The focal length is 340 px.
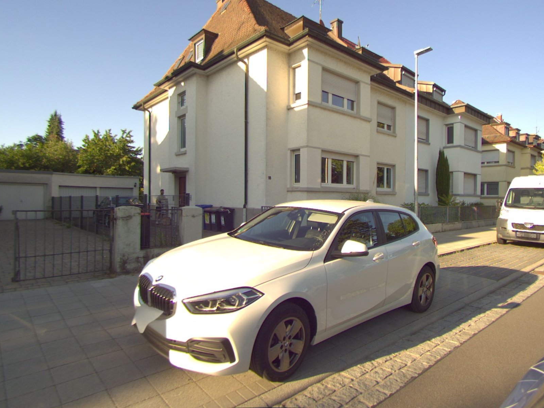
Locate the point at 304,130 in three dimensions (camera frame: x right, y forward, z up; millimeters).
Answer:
(1195, 12358, 2606)

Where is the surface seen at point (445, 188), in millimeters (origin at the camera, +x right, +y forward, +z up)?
(10648, 20733, 930)

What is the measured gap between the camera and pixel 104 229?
604cm

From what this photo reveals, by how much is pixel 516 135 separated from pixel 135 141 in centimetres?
4135

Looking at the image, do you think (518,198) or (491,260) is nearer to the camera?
(491,260)

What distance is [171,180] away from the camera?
55.4 ft

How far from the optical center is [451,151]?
22106 mm

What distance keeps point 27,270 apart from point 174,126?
36.6 ft

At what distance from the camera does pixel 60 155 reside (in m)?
28.3

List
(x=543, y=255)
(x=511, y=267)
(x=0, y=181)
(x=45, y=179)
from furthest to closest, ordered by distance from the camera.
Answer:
(x=45, y=179), (x=0, y=181), (x=543, y=255), (x=511, y=267)

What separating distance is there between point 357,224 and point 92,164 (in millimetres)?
34133

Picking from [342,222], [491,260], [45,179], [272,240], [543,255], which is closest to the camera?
[342,222]

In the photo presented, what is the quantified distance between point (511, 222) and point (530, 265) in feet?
12.3

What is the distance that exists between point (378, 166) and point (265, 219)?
17.0 meters

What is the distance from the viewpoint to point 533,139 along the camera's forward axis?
42242mm

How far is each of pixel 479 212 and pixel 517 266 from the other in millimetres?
15059

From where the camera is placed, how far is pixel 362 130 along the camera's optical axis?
14.5 meters

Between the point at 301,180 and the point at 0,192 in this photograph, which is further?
the point at 0,192

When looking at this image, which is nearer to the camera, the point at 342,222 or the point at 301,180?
the point at 342,222

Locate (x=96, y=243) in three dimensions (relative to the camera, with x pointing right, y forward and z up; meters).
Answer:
(-3.11, 5.98, -0.69)

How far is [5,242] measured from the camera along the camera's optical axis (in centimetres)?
1002

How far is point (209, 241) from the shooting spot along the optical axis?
3870mm

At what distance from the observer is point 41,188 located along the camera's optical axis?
20638 millimetres
